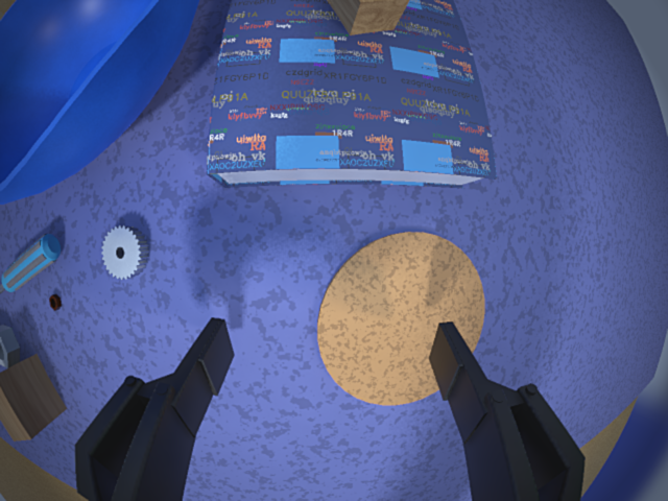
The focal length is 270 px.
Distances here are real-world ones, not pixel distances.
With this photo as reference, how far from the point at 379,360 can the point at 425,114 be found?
12.8 centimetres

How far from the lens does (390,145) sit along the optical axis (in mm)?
106

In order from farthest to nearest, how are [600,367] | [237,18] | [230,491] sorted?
[600,367]
[230,491]
[237,18]

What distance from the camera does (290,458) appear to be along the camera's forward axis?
14.0cm

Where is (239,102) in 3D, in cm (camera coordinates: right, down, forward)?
(-3.9, -6.2, 9.6)

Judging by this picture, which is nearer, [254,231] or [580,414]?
[254,231]

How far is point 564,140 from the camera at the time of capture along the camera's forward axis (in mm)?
162

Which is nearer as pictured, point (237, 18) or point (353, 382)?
point (237, 18)

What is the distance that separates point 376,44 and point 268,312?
0.478 feet

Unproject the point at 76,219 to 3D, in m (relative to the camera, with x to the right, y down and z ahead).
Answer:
(-0.160, -0.019, 0.113)

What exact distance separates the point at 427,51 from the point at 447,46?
16 millimetres

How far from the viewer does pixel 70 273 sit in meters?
0.11

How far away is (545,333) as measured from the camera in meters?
0.17

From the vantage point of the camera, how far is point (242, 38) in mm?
94

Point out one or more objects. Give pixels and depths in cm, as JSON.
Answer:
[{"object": "book", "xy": [347, 99], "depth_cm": 10.3}, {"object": "coaster", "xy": [397, 315], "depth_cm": 14.0}, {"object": "nut", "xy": [55, 302], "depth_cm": 10.7}, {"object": "gear", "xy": [132, 252], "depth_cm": 11.2}, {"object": "screwdriver", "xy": [34, 263], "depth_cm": 9.3}]

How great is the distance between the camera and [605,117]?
17.8cm

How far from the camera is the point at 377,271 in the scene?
13.7 centimetres

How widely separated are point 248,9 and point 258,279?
14.1cm
